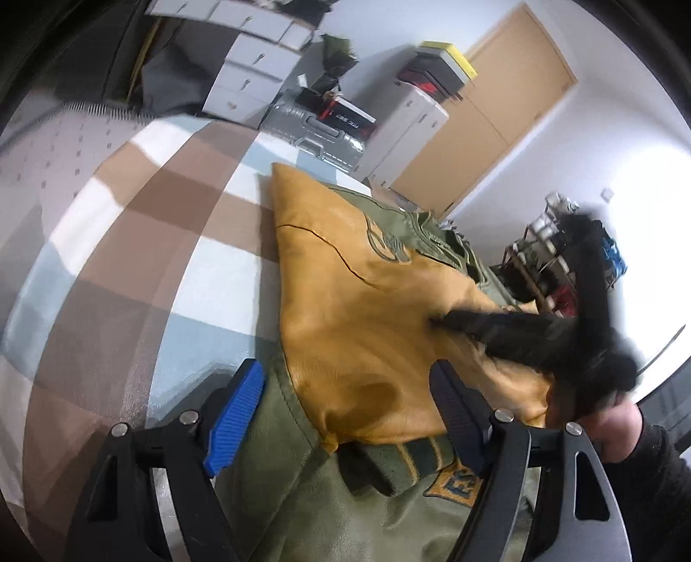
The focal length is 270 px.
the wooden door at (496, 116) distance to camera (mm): 1406
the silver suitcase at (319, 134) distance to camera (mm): 952
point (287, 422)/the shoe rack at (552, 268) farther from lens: shoe rack at (552, 268)
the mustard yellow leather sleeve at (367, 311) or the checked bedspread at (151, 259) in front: checked bedspread
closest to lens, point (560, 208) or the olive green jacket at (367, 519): olive green jacket at (367, 519)
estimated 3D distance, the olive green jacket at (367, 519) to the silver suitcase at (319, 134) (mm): 1149
